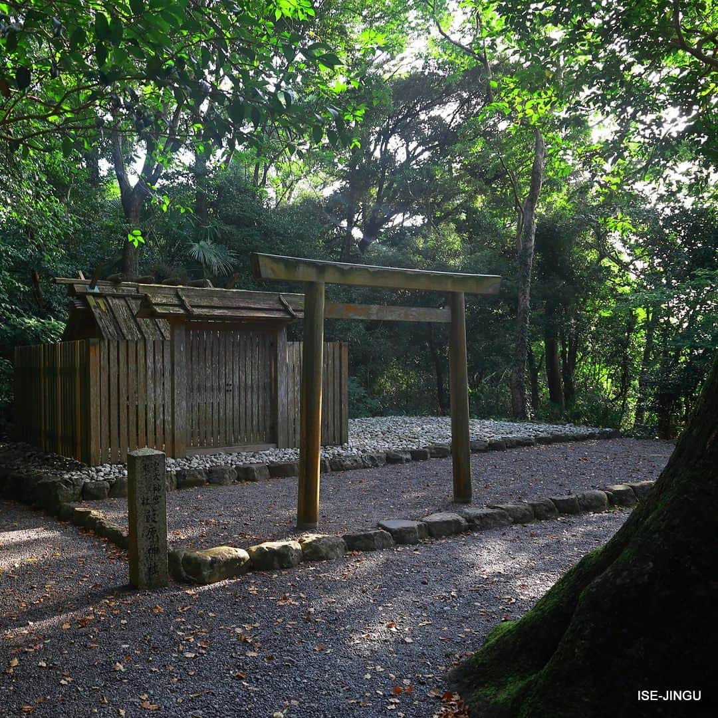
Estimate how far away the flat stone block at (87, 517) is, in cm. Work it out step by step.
Opposite edges: (73, 512), (103, 520)
Actual span ≈ 33.9 cm
Span in the image = √((103 − 73)² + (520 − 512)²) = 31 px
Focal length ≈ 610 px
Distance = focal length × actual span / span in the image = 610 × 33.9 / 31 = 667.1 cm
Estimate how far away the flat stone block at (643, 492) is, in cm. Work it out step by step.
Opposite edges: (629, 484), (654, 484)
Actual span ≈ 30.1 cm
Span in the image = 654 − 629 = 25 px
Distance = focal length × actual span / span in the image = 610 × 30.1 / 25 = 734.4 cm
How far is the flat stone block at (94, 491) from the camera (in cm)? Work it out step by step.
Opposite edges: (82, 491), (109, 490)
Actual span ≈ 34.2 cm
Span in the image = √((109 − 82)² + (491 − 490)²) = 27 px
Distance = focal length × actual span / span in the image = 610 × 34.2 / 27 = 772.7 cm
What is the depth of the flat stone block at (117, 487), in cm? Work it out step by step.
Opposite edges: (119, 476), (119, 498)
Actual span ≈ 27.2 cm
Span in the image = 498 − 476 = 22 px
Distance = focal length × actual span / span in the image = 610 × 27.2 / 22 = 754.2 cm
